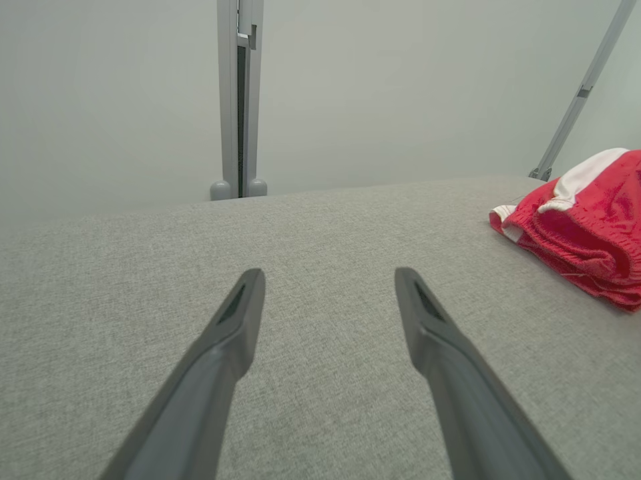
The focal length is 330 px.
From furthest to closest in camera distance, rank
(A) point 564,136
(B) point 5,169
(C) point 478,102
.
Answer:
(A) point 564,136 > (C) point 478,102 > (B) point 5,169

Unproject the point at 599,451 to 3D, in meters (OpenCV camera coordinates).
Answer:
(0.145, 0.110, 0.152)

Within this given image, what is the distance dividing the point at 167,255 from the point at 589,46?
1.22 meters

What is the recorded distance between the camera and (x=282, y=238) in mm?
279

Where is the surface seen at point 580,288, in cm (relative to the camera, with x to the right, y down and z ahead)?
(22.3, 4.1, 26.3)

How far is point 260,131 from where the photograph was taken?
0.63m

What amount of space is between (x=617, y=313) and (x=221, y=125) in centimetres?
60.6

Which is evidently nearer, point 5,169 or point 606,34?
point 5,169

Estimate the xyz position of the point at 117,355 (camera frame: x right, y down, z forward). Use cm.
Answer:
(-10.3, 5.9, 16.7)

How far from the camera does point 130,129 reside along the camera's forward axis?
21.18 inches

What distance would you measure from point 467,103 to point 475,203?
20.83 inches

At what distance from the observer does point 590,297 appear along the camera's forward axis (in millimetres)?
256

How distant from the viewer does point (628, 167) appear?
0.934 ft

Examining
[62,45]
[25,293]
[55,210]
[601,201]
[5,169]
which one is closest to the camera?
[25,293]

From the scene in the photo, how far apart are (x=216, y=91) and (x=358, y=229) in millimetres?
409

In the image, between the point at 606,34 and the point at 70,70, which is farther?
the point at 606,34

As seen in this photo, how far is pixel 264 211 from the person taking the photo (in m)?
0.33

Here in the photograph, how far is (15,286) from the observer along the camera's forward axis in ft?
0.67

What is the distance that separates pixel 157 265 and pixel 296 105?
49.2 cm

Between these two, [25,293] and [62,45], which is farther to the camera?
[62,45]

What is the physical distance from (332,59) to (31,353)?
0.62m

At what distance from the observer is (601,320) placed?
0.767 feet

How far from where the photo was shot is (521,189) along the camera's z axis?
492mm
